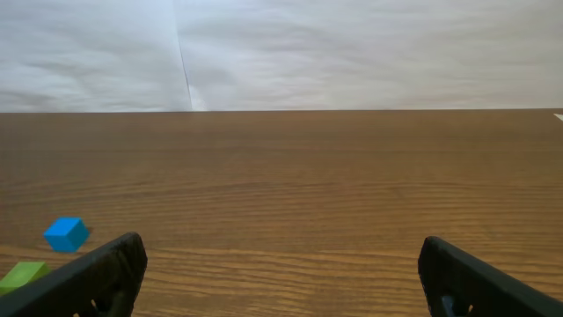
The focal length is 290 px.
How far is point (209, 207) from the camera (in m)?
0.38
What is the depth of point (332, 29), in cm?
54.1
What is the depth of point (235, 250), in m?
0.32
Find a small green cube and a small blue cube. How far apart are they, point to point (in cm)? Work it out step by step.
Small green cube: pixel (28, 271), depth ≈ 26.5 cm
Small blue cube: pixel (67, 233), depth ≈ 30.9 cm
Difference across the image ≈ 2.4 cm
Depth difference = 30.9 - 26.5 = 4.4 cm
Straight-line distance = sqrt(difference across the image^2 + depth difference^2) = sqrt(2.4^2 + 4.4^2) = 5.0 cm
